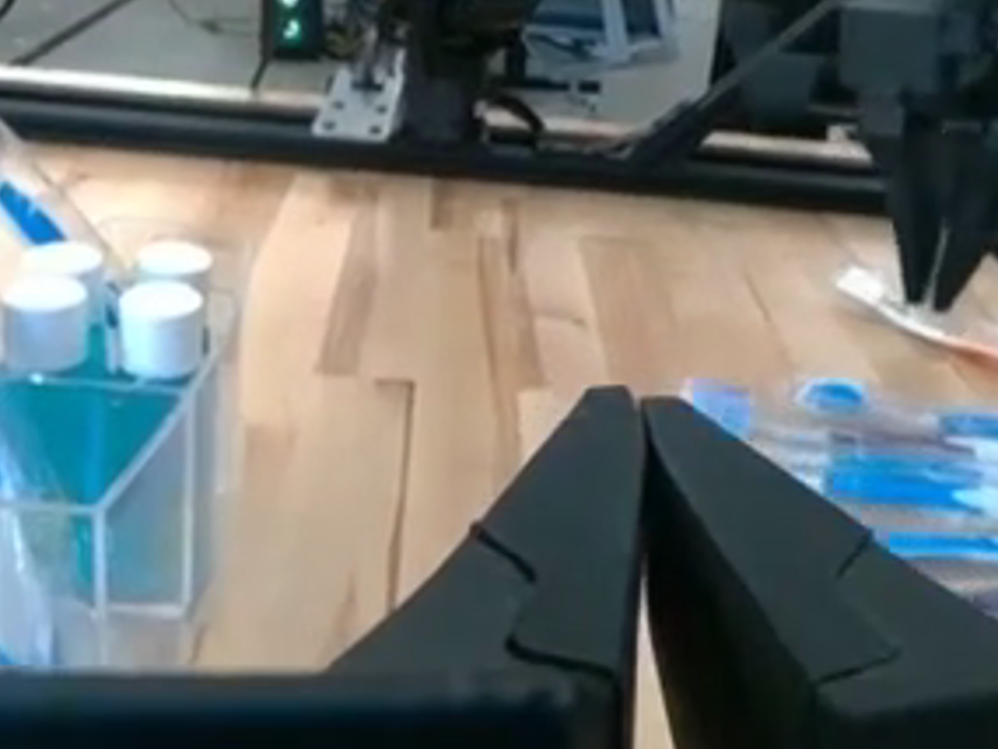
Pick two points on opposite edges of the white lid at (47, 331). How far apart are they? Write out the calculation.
Physical size ≈ 2.7 cm
Endpoints: (47, 274), (47, 372)
Size in pixels = 372 - 274 = 98 px
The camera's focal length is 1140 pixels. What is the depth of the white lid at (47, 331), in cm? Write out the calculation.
Depth = focal length × physical size / size in pixels = 1140 × 2.7 / 98 = 31.4 cm
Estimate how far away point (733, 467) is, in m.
0.088
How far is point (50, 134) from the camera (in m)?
0.733
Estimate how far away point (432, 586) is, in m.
0.068
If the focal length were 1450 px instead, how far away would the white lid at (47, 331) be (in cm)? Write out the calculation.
Depth = focal length × physical size / size in pixels = 1450 × 2.7 / 98 = 39.9 cm
